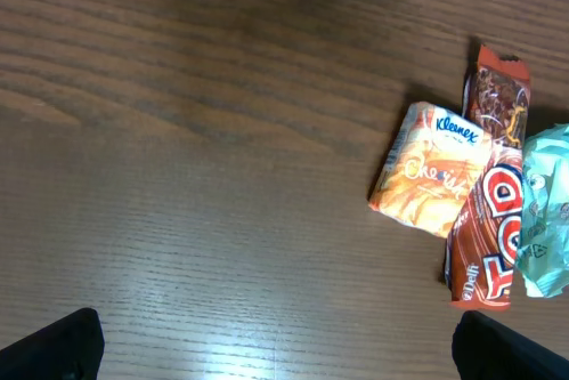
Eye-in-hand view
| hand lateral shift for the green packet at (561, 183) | 18.6cm right. |
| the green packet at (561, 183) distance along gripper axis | 14.9cm. |
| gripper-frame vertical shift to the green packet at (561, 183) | 2.3cm down. |
